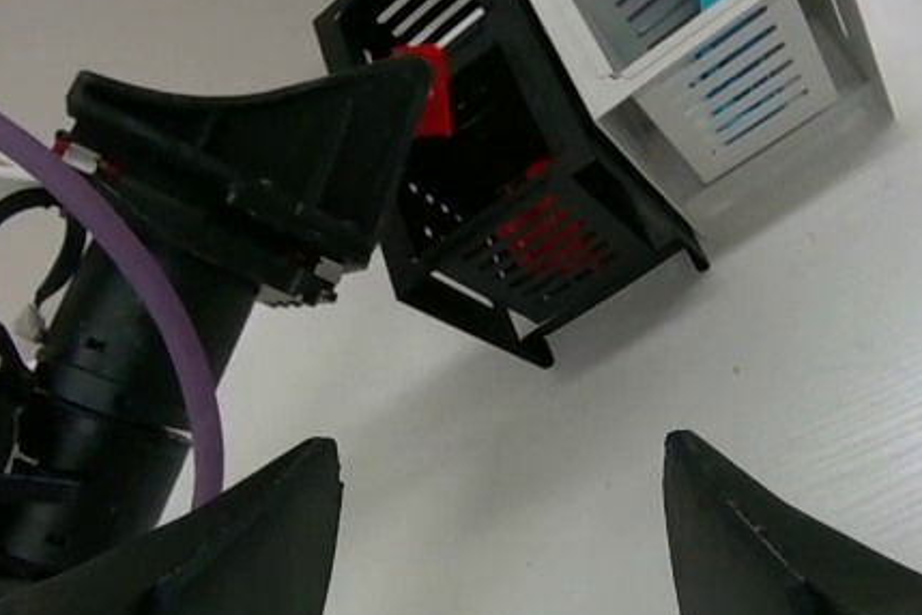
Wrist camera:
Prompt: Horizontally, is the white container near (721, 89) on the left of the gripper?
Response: No.

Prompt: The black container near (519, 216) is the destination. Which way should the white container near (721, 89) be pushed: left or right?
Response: Left.

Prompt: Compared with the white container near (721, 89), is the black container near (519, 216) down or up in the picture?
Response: Down.

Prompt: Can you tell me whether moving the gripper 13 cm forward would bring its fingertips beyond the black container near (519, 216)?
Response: No.

